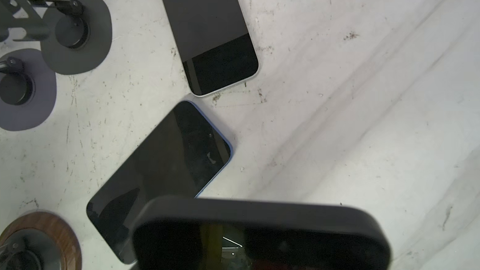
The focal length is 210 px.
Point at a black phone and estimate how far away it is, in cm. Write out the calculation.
Location: (204, 14)
Opposite edges: (170, 24), (238, 2)
Apparent size = sqrt((238 - 170)**2 + (24 - 2)**2) = 71 px
Real size ~ 7.0 cm
Distance = focal length * real size / apparent size = 210 * 7.0 / 71 = 20.7 cm
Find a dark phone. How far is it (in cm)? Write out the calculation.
Location: (184, 153)
Opposite edges: (104, 239), (210, 124)
Apparent size = sqrt((210 - 104)**2 + (239 - 124)**2) = 156 px
Real size ~ 14.9 cm
Distance = focal length * real size / apparent size = 210 * 14.9 / 156 = 20.1 cm
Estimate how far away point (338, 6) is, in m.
0.196
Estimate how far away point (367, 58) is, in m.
0.191
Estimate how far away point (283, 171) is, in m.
0.193
